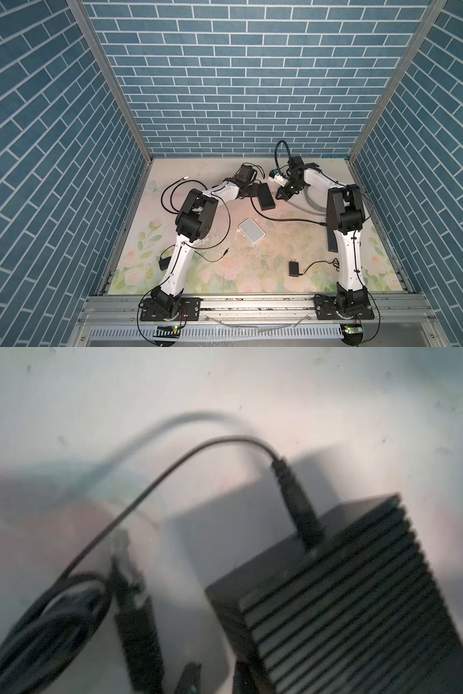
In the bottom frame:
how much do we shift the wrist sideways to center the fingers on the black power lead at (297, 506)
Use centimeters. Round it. right: 3 centimeters
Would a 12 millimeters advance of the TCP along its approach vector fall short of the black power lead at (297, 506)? yes
